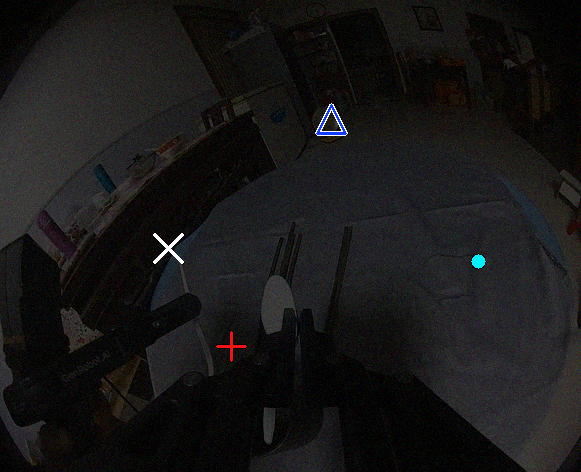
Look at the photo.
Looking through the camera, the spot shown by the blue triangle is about 216.6 cm away.
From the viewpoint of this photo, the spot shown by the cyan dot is 23.7 cm away.
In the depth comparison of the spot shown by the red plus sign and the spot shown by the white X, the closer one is the spot shown by the red plus sign.
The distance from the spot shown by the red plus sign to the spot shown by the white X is 37.5 cm.
